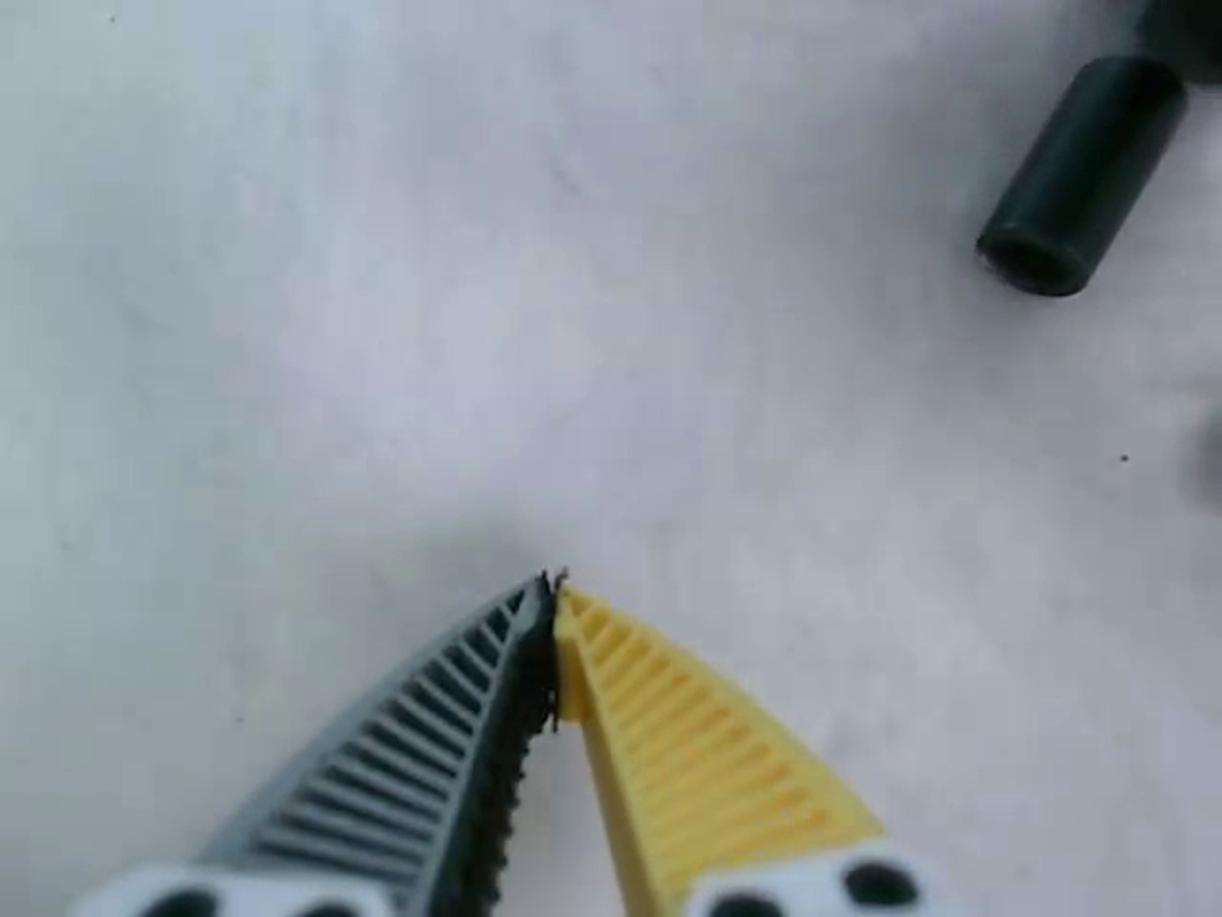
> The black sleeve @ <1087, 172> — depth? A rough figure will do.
Around 13 cm.
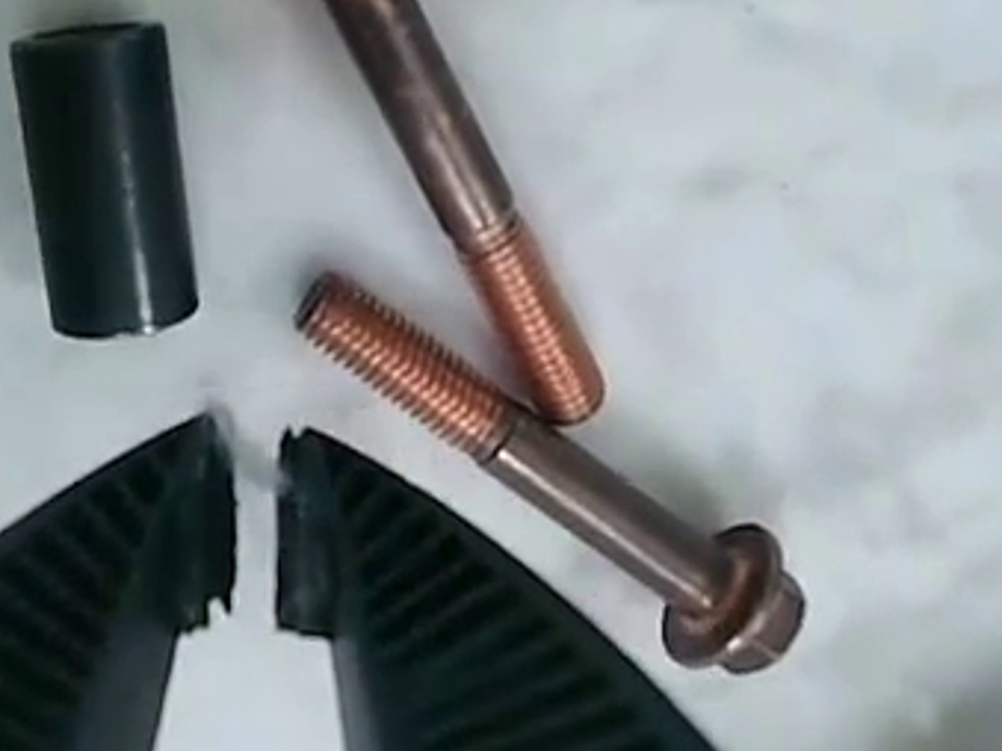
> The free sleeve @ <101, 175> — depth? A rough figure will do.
Around 15 cm.
